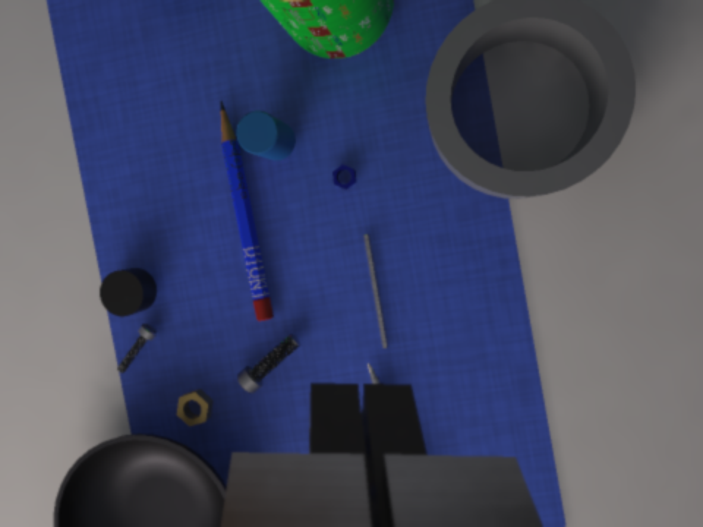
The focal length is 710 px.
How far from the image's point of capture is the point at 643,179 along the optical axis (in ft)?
1.315

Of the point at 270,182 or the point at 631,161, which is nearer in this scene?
the point at 631,161

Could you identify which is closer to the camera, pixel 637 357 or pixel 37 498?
pixel 637 357

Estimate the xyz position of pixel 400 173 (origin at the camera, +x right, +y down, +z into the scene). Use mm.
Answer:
(29, -53, 417)

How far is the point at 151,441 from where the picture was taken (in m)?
0.415

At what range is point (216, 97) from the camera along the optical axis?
1.408ft

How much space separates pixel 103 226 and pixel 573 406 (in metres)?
0.307

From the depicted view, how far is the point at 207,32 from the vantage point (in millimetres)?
427

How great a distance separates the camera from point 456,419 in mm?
423

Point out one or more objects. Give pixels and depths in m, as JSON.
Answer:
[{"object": "pencil", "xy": [245, 220], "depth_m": 0.422}, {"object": "nut", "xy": [339, 170], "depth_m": 0.415}, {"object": "bolt", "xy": [267, 365], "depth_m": 0.423}, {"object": "cylinder", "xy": [265, 135], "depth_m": 0.380}]

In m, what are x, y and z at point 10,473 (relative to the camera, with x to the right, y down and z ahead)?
(-0.231, 0.143, 0.466)

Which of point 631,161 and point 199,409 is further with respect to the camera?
point 199,409

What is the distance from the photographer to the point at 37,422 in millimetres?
461

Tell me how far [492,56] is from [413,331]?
165 mm

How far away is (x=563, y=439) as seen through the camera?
416 mm

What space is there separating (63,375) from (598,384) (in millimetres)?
334

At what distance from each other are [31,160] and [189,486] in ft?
0.771

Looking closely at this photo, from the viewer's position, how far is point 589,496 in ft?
1.366
